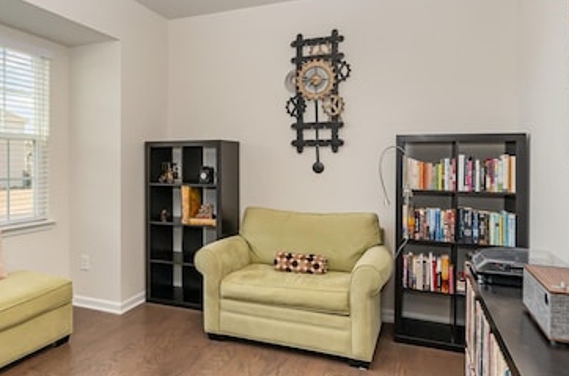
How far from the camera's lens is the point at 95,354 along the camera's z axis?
283 centimetres

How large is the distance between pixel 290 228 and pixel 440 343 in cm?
132

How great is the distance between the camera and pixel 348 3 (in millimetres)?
3598

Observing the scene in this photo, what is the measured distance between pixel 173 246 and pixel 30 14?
233cm

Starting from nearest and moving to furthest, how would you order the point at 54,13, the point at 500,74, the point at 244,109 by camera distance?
the point at 54,13, the point at 500,74, the point at 244,109

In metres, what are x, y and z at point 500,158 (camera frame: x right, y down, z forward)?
(1.43, -0.21, 3.01)

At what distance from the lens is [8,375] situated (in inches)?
99.3

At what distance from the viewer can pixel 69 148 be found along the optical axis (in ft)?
12.3

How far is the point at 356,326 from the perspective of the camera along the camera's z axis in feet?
9.00

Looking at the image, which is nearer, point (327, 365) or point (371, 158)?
point (327, 365)

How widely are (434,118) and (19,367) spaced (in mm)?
3390

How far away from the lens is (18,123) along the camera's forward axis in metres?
3.29

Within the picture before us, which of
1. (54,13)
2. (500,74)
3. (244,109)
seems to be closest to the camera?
(54,13)

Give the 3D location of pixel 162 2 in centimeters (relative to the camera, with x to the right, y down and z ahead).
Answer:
(-110, -166, 368)

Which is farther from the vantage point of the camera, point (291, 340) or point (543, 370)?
point (291, 340)

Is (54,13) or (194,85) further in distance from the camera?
(194,85)

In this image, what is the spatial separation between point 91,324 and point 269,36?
9.38 ft

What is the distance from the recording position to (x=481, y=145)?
332 centimetres

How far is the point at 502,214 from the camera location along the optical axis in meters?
3.03

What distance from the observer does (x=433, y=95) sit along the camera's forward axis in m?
3.46

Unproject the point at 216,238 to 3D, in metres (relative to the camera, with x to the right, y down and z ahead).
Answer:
(-0.61, 0.43, 3.72)

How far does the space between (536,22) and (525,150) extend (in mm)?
788

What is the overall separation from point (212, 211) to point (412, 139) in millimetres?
1787
